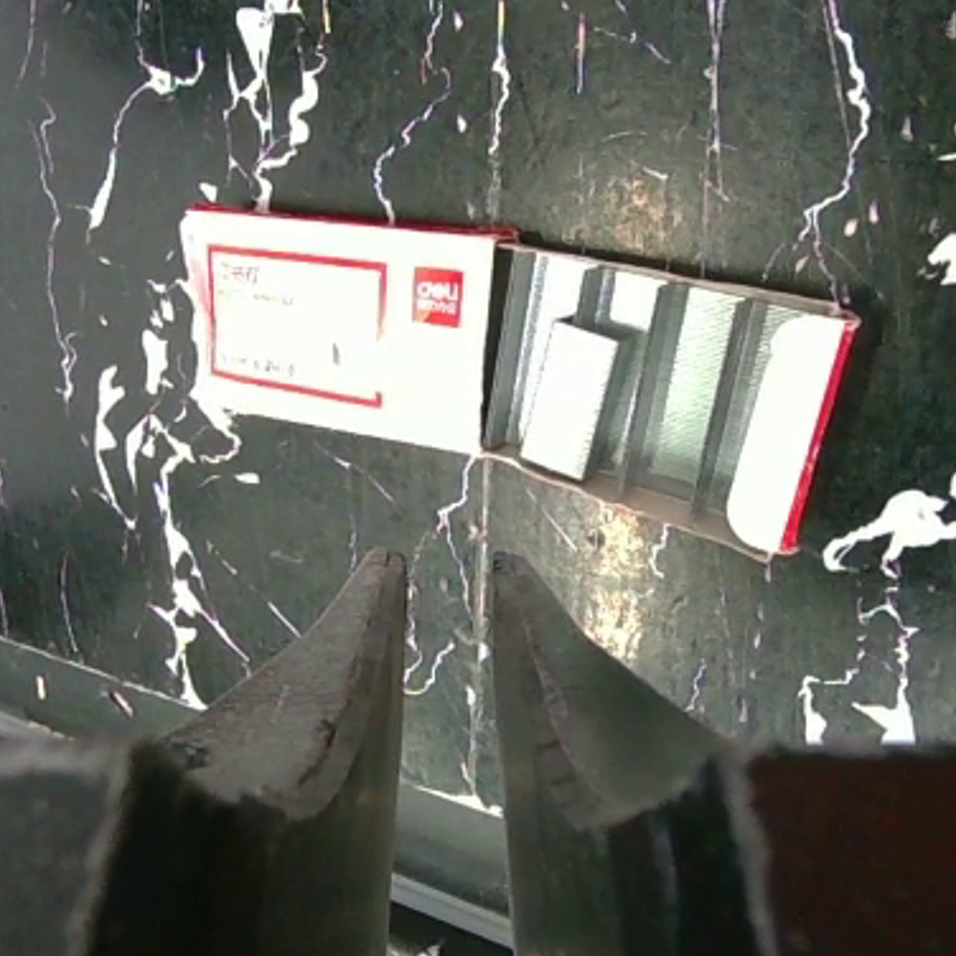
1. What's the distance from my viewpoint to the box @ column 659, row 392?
About 6.7 in.
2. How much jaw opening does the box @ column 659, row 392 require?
About 1.5 in.
